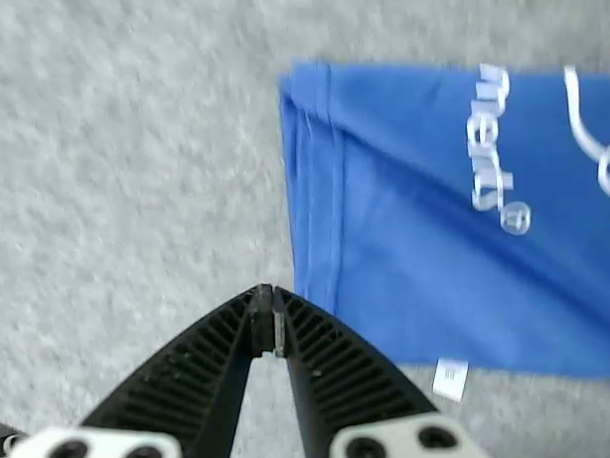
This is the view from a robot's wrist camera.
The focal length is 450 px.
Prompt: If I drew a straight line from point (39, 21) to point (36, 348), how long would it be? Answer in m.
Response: Just about 0.173 m.

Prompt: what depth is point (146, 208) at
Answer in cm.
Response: Close to 22.7 cm.

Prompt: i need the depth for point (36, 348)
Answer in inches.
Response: Depth: 9.9 in.

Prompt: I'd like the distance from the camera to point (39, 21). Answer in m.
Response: Roughly 0.209 m from the viewpoint.

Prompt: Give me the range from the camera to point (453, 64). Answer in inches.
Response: The depth is 7.9 in.

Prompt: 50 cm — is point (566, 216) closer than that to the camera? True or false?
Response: true

